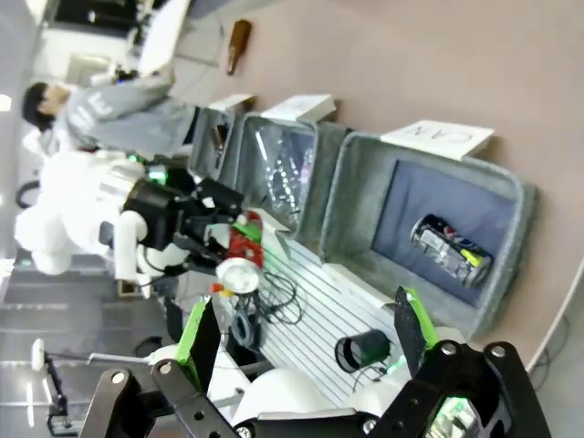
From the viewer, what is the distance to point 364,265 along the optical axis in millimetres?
562

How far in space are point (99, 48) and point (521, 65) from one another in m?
5.710

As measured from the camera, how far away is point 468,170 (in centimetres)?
42.8

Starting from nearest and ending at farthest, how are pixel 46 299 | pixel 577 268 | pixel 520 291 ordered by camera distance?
pixel 577 268 < pixel 520 291 < pixel 46 299

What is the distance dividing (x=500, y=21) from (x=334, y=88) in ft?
1.223

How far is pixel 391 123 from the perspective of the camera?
544 millimetres

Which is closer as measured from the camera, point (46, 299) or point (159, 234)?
point (159, 234)

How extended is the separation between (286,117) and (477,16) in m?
0.401

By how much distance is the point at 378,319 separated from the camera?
0.675 m

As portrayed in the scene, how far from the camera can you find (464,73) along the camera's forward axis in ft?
1.414

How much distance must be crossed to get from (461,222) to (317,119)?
13.39 inches

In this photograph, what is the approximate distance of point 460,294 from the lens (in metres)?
0.436

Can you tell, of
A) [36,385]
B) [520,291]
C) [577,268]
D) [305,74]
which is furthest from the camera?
[36,385]

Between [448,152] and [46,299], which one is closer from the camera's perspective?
[448,152]

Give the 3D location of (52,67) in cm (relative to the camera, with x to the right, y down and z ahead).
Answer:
(-388.8, -250.7, 381.1)

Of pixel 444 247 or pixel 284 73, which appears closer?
pixel 444 247

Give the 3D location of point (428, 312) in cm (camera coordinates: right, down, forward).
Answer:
(19.8, 13.1, 45.8)

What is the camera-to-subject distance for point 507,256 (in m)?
0.316

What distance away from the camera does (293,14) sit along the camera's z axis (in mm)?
788

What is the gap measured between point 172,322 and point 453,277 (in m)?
2.984

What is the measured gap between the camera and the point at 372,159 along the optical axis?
53.4 cm

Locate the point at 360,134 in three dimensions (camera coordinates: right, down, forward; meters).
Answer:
(0.095, -0.134, 0.470)

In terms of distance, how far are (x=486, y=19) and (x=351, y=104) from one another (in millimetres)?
312
